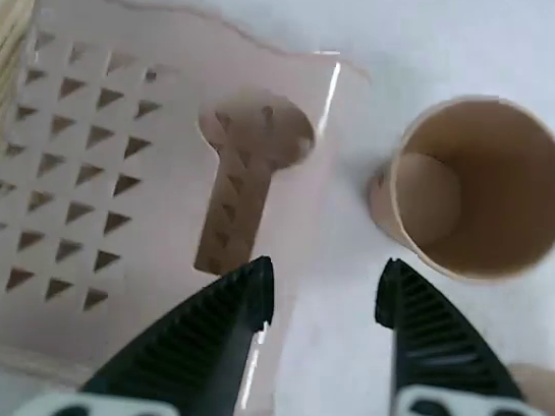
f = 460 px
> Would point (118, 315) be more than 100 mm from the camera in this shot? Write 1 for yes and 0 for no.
1
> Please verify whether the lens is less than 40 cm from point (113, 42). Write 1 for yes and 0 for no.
1
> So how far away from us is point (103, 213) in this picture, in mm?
about 198 mm
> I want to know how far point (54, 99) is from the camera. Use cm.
about 19.8 cm
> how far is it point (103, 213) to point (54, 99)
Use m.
about 0.053 m
